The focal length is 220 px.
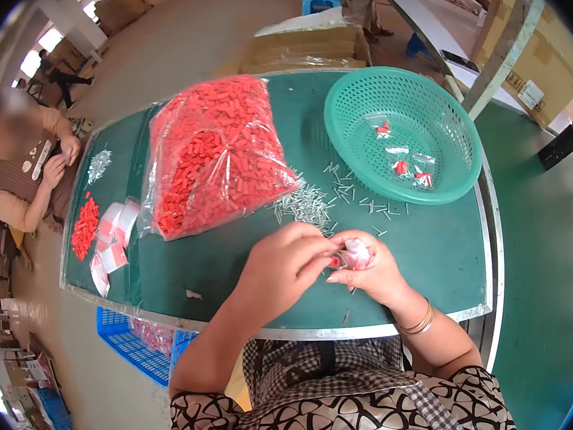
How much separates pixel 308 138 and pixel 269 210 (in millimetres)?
163

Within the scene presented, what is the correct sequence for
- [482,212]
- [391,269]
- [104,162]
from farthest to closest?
[104,162] → [482,212] → [391,269]

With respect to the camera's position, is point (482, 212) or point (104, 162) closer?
point (482, 212)

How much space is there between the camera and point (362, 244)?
0.833ft

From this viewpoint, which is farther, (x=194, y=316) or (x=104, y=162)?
(x=104, y=162)

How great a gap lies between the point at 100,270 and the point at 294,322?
45.9cm

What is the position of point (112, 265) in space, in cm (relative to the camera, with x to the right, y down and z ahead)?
(-39.9, 10.9, 38.5)

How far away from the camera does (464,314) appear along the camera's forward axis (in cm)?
27.9

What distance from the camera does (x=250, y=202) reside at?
14.46 inches

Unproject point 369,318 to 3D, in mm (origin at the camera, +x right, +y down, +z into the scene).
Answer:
(134, 165, 314)

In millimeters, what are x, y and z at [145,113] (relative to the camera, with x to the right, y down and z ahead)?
(-428, -314, 531)

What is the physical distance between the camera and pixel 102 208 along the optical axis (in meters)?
0.453

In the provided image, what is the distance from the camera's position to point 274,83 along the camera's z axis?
0.488 m

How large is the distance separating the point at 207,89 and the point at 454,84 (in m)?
0.616

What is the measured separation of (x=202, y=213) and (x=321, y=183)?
0.211m

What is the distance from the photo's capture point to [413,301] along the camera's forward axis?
0.819ft

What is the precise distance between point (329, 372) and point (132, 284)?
0.438m

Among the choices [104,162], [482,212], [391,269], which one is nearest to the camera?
[391,269]

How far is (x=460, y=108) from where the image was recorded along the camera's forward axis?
28.0 centimetres

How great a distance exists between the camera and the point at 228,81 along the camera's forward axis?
15.22 inches

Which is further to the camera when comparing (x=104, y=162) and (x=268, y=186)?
(x=104, y=162)

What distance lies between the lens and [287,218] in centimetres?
37.8

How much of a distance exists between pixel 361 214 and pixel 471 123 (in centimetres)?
27.4
